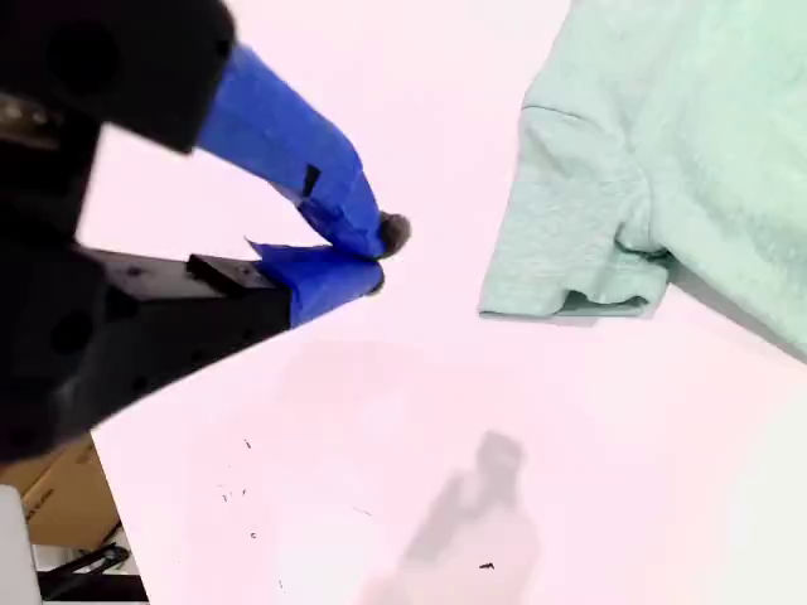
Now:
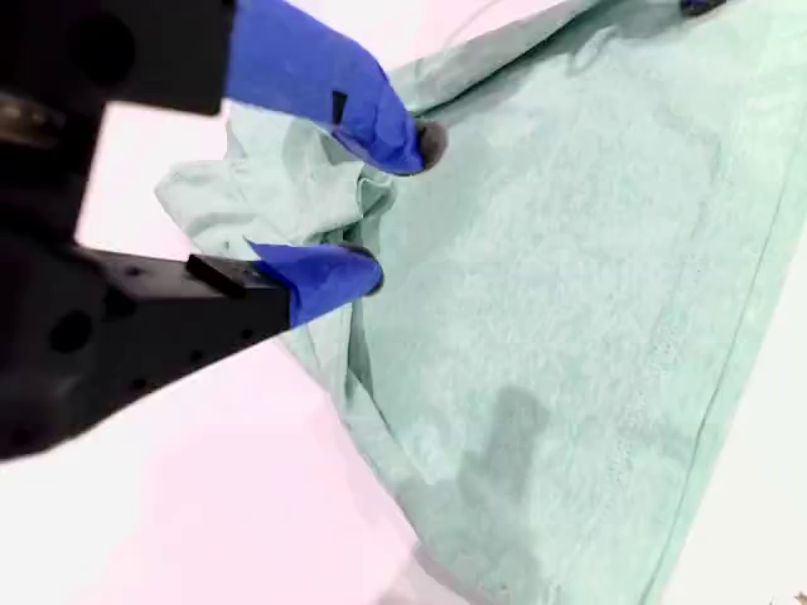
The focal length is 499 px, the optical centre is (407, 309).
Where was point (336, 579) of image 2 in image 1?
[624, 509]
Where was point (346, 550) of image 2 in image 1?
[646, 481]
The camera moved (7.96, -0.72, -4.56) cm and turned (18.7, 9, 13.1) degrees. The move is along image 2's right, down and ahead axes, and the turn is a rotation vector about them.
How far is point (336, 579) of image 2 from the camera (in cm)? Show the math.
Match in image 1: (624, 509)
Lens distortion: small
With the camera's turn undone = (624, 509) rotated by (-18.7, -9, -13.1) degrees = (630, 653)
Shift in x = 630 − 336 = 294 px
Pixels from centre = 630 − 407 = 223 px
Depth = (focal length × move right − pixels from centre × move ahead) / shift = (499 × 7.96 − 223 × (-4.56)) / 294 = (3972.04 − (-1016.88)) / 294 = 4988.92 / 294 = 17.0 cm
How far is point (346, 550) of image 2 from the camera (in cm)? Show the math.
Match in image 1: (646, 481)
Lens distortion: small
With the camera's turn undone = (646, 481) rotated by (-18.7, -9, -13.1) degrees = (640, 611)
Shift in x = 640 − 346 = 294 px
Pixels from centre = 640 − 407 = 233 px
Depth = (focal length × move right − pixels from centre × move ahead) / shift = (499 × 7.96 − 233 × (-4.56)) / 294 = (3972.04 − (-1062.48)) / 294 = 5034.52 / 294 = 17.1 cm
